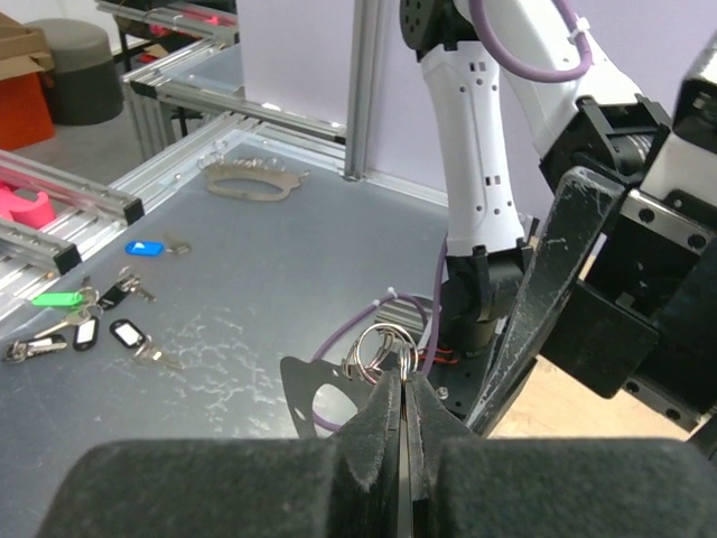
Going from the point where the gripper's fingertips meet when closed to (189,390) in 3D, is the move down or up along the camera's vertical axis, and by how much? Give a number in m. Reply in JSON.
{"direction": "down", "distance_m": 0.084}

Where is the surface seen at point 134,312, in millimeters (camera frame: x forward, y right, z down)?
(576, -250, 49)

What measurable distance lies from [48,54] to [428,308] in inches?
93.50

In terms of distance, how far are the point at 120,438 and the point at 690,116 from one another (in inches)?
19.59

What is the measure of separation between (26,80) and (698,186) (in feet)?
8.688

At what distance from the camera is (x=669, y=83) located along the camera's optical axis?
55.3cm

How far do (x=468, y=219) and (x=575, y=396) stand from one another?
0.246 meters

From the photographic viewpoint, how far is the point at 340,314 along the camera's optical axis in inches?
23.18

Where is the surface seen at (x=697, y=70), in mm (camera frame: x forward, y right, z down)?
(136, 102, -60)

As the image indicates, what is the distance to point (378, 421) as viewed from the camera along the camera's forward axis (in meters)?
0.095

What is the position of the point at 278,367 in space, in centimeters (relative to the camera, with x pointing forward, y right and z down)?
(52.8, -8.3, 10.4)

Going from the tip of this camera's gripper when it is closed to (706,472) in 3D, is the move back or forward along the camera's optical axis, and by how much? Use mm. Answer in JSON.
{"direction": "back", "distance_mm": 115}

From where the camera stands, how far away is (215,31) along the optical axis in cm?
135.1

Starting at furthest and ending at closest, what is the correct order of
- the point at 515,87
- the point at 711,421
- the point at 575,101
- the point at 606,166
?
the point at 515,87, the point at 575,101, the point at 606,166, the point at 711,421

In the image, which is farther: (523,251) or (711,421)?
(523,251)

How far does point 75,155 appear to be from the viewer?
2.293 metres

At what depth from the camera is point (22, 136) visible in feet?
7.493

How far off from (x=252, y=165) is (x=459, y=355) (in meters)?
0.465

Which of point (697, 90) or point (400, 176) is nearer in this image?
point (697, 90)

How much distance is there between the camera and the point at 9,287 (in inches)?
23.53

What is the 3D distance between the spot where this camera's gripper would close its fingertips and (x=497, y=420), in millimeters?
77

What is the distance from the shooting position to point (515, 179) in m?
0.746

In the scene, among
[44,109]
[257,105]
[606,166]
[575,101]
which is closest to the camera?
[606,166]

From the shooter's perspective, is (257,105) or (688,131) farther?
(257,105)

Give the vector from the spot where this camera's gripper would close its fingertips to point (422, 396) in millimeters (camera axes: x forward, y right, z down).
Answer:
(-35, 1, -8)

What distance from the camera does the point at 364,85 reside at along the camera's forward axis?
71.1cm

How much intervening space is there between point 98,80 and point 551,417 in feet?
8.517
